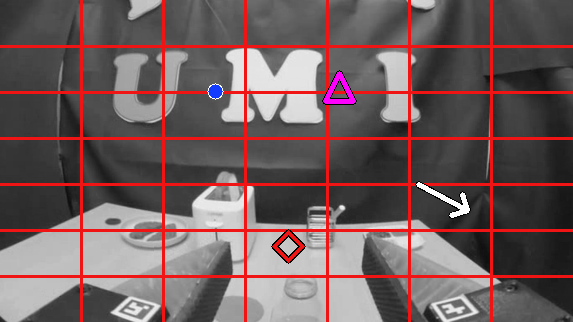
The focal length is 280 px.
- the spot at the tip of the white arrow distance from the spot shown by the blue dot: 1130 millimeters
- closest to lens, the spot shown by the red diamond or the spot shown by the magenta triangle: the spot shown by the red diamond
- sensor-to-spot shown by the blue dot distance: 914 millimeters
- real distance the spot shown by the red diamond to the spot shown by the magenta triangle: 620 millimeters
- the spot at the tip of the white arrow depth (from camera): 959 millimeters
